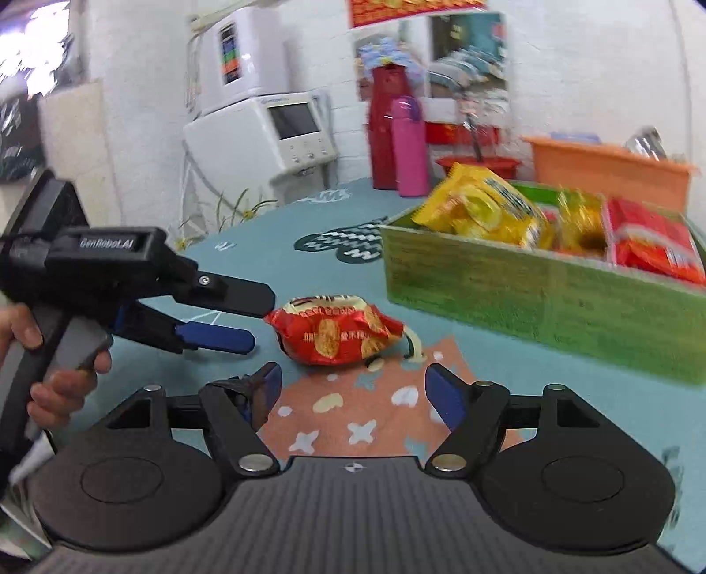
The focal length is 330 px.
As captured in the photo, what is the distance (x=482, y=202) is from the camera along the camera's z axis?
20.8 centimetres

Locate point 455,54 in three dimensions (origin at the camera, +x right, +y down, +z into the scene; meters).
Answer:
(0.219, -0.516, 0.569)

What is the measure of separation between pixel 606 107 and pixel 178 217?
127.5cm

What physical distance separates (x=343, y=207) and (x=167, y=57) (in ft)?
3.092

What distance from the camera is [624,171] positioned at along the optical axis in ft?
1.064

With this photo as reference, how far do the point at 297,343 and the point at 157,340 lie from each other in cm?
10.7

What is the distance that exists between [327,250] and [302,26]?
803mm

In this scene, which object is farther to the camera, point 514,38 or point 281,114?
point 281,114

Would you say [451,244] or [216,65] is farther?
[216,65]

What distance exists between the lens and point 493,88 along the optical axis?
1.847ft

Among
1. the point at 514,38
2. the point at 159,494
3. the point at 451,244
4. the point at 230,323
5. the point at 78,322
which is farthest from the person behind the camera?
the point at 514,38

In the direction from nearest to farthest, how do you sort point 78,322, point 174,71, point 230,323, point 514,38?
1. point 78,322
2. point 230,323
3. point 514,38
4. point 174,71

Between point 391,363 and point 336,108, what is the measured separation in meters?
0.828

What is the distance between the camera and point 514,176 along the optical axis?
0.563m

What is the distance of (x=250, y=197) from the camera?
831 millimetres

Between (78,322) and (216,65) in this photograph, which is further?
(216,65)

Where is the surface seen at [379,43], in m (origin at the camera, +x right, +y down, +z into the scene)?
(0.058, -0.602, 0.646)

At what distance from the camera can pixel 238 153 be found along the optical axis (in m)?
0.785

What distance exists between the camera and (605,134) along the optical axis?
1.580 feet

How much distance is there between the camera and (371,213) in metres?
0.533

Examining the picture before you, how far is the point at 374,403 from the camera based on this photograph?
0.182 meters

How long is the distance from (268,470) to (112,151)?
112.9 centimetres

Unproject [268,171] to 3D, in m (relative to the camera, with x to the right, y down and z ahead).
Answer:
(-0.215, -0.289, 0.755)
